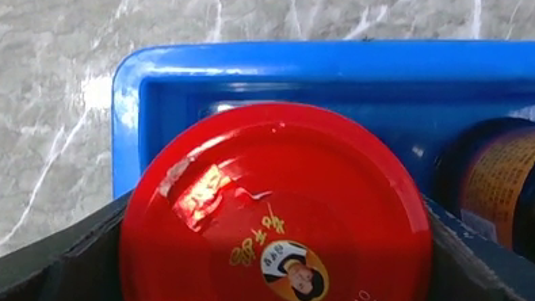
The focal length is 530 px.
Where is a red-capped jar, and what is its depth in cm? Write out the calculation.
Location: (276, 242)
Opposite edges: (121, 257), (430, 257)
Size in the image = 430 - 121 = 309 px
True size ≈ 6.4 cm
Distance = focal length · true size / size in the image = 530 · 6.4 / 309 = 11.0 cm
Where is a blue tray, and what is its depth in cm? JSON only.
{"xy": [497, 73], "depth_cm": 16.8}
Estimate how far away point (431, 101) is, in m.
0.241
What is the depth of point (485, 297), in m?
0.083
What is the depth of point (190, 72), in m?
0.164
